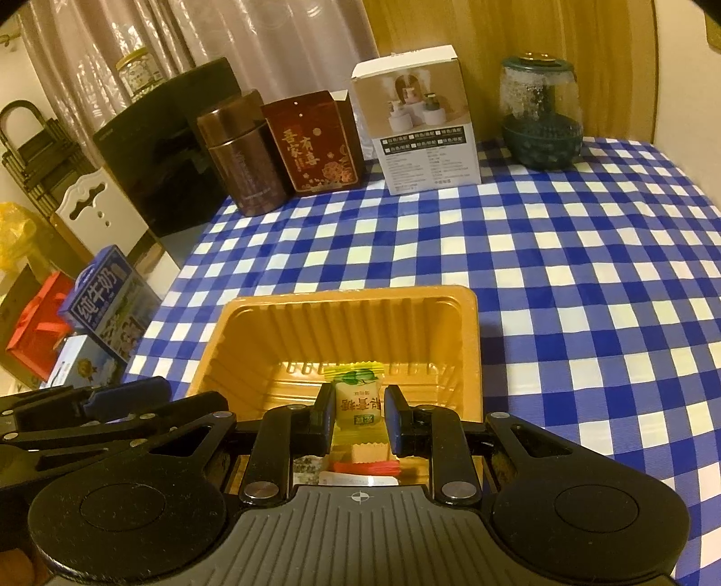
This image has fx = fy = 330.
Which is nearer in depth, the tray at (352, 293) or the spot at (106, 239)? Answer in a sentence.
The tray at (352, 293) is closer.
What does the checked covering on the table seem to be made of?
It seems to be made of fabric, though it could be a cloth-like plastic.
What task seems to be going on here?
Picking up or placing a small wrapped packet
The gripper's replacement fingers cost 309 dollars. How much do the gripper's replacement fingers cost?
The replacement fingers cost 309 dollars.
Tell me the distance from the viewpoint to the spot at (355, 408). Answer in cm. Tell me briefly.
14.0 cm, roughly.
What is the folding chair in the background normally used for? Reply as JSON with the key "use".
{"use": "sitting on"}
